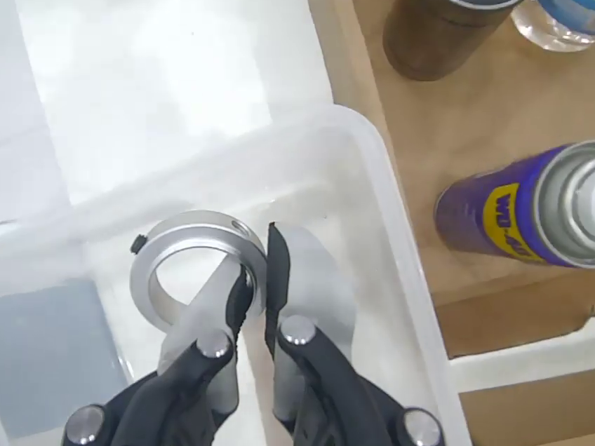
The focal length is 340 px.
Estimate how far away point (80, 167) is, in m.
0.229
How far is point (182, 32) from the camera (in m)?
0.211
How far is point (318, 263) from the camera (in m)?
0.106
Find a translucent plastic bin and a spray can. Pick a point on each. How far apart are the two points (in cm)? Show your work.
Translucent plastic bin: at (44, 331), depth: about 20.0 cm
Spray can: at (581, 205), depth: about 9.8 cm
Gap in the image plane: about 23.7 cm
Depth gap = 20.0 - 9.8 = 10.2 cm
Total distance = sqrt(gap in the image plane^2 + depth gap^2) = sqrt(23.7^2 + 10.2^2) = 25.8 cm
